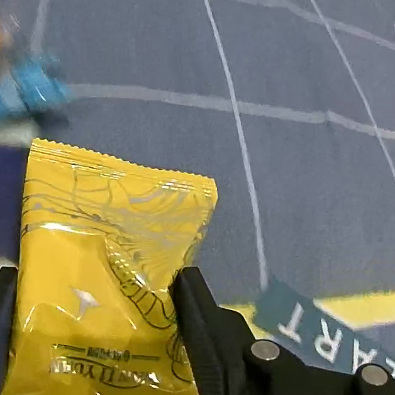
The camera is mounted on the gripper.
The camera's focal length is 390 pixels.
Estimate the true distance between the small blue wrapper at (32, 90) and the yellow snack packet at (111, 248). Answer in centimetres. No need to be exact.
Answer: Best guess: 10 cm.
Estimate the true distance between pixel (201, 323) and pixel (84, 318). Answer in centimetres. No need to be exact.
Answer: Best guess: 3 cm.
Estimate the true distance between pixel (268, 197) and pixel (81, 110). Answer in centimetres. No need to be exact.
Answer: Best guess: 11 cm.
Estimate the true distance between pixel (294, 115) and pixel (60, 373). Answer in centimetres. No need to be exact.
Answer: Best guess: 21 cm.
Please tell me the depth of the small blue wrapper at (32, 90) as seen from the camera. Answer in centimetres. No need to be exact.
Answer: Close to 17 cm.
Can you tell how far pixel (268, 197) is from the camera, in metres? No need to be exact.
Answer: The depth is 0.21 m.
